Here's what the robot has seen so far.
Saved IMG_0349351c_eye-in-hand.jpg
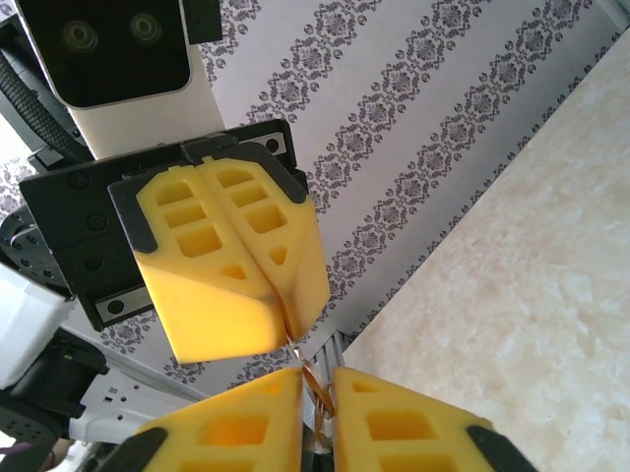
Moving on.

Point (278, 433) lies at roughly 63 mm from the camera.
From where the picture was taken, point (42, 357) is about 389 mm away.
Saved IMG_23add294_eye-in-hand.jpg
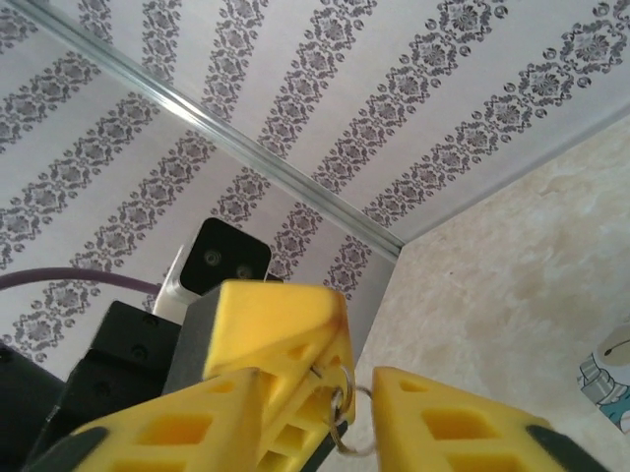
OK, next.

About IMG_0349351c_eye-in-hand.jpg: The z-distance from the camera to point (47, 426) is 363 mm.
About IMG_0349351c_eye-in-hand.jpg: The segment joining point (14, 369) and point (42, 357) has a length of 63 mm.
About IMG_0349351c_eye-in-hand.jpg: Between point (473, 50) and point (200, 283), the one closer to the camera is point (200, 283).
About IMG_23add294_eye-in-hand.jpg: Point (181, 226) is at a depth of 733 mm.
